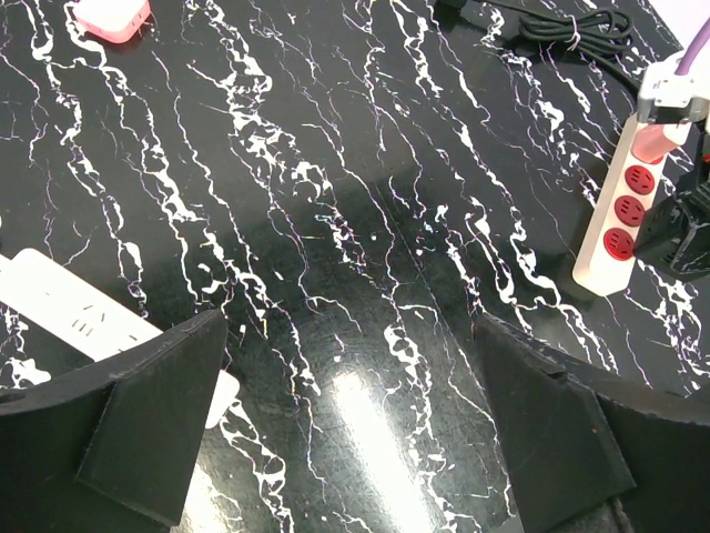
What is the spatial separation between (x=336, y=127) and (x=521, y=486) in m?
0.42

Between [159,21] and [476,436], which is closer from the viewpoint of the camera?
[476,436]

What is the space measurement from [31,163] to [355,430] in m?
0.39

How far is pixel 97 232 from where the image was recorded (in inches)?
15.49

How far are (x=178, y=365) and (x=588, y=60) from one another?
0.65m

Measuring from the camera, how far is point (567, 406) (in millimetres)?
87

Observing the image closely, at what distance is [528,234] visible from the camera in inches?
18.55

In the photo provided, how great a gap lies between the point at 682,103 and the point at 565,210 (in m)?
0.21

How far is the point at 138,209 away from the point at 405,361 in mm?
291

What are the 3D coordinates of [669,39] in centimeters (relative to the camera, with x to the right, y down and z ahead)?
(43.8, -32.4, 60.0)

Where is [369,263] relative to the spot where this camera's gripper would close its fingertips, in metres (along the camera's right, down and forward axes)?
(0.015, -0.026, 0.281)

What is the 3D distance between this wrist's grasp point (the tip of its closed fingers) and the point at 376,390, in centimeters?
26.5

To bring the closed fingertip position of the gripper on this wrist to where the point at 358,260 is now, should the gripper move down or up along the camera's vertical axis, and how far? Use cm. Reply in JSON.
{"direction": "up", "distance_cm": 2.9}

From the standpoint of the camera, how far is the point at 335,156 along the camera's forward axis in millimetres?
457

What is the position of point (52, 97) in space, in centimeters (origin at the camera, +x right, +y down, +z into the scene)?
(-30.1, -17.2, 42.3)

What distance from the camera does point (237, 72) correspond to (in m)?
0.47

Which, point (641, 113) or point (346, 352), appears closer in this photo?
point (641, 113)

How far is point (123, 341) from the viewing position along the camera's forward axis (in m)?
0.34

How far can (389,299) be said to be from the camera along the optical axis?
1.389 ft

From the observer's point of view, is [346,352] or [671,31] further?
[671,31]

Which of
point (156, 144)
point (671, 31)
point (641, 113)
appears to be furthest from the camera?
point (671, 31)

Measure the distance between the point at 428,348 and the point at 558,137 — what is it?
309 millimetres

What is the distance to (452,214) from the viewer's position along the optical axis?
1.516 ft

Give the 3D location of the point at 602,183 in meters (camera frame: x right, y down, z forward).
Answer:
(0.292, -0.103, 0.508)

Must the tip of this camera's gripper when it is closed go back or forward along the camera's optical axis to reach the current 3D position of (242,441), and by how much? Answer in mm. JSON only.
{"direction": "forward", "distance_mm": 217}

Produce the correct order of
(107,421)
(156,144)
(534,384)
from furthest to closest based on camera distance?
(156,144), (534,384), (107,421)

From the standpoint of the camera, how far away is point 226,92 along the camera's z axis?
457 mm
